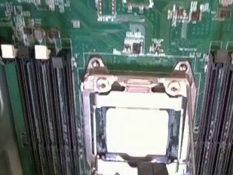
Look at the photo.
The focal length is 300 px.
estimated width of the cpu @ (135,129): 4.3 cm.
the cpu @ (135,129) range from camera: 20.6 cm.
